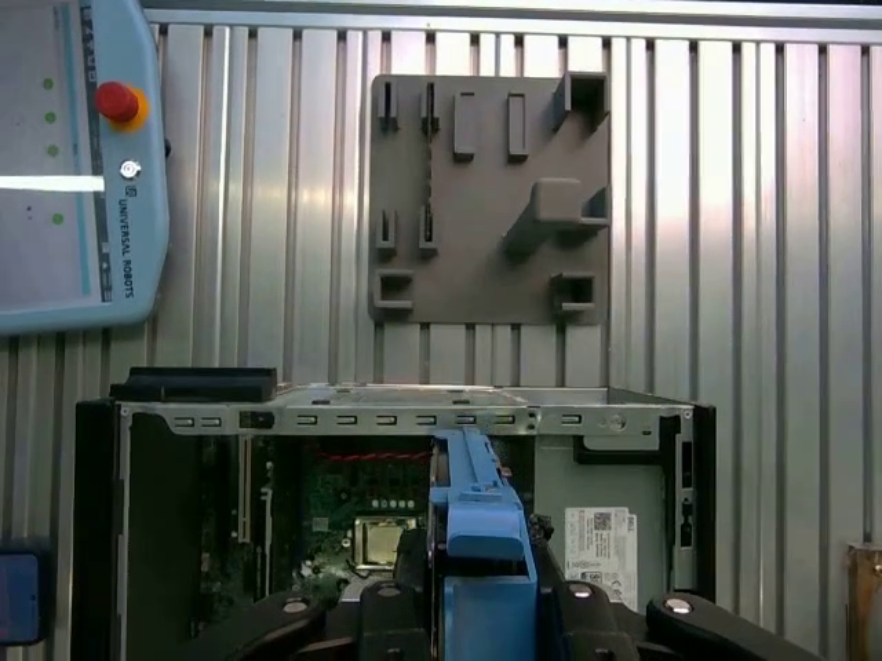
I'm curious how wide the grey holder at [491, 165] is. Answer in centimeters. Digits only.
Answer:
19.9
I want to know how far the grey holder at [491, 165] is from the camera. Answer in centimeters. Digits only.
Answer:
47.1
